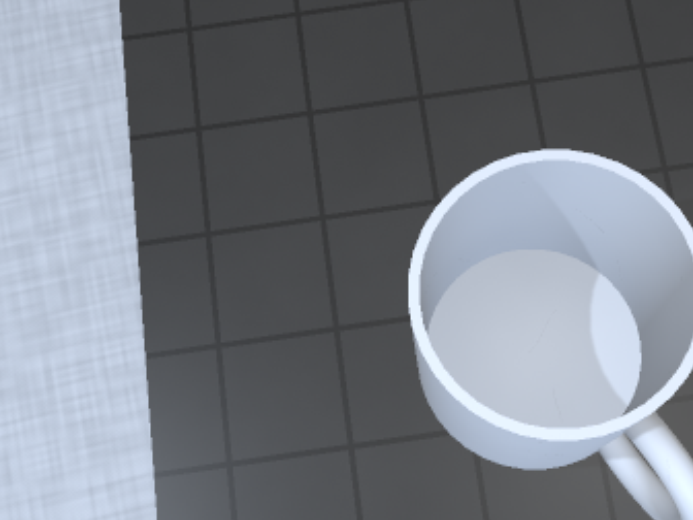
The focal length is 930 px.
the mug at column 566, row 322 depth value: 31.1 cm
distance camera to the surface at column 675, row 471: 23.0 cm
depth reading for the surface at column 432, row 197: 33.5 cm
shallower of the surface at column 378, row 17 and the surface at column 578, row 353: The surface at column 578, row 353
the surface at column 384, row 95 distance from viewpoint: 34.9 cm
